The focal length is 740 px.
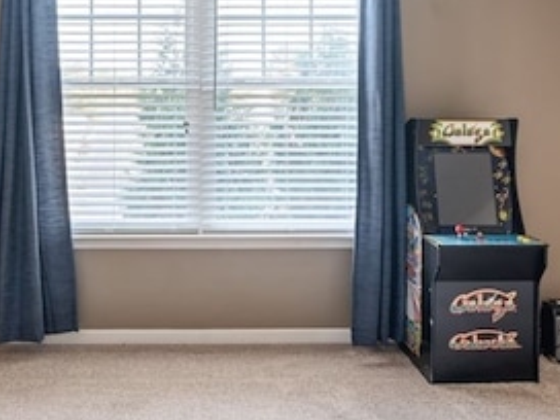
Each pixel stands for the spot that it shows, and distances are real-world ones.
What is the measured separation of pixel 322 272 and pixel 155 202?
0.96 meters

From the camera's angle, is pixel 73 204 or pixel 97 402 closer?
pixel 97 402

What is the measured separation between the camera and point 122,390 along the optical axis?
133 inches

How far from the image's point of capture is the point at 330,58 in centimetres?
391

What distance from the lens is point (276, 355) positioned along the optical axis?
389 centimetres

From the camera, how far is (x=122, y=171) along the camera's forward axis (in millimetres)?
3894

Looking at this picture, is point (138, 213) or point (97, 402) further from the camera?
point (138, 213)

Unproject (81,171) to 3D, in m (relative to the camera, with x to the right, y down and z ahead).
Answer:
(-1.06, -0.20, 3.87)

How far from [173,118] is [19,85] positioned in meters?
0.82

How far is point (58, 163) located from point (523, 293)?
2.33m

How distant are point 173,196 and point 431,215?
1.32 meters

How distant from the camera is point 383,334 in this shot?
395cm

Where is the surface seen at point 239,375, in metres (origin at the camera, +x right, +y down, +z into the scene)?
(-0.20, 0.77, 3.59)

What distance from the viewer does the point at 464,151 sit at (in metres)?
3.78

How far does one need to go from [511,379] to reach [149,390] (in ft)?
5.42

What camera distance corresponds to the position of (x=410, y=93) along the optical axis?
156 inches

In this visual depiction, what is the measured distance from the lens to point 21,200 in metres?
3.68

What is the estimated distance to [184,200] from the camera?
3947mm

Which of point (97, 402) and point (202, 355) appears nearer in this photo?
point (97, 402)

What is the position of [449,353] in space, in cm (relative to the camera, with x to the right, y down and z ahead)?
(76, 63, 354)

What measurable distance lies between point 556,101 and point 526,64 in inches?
10.1
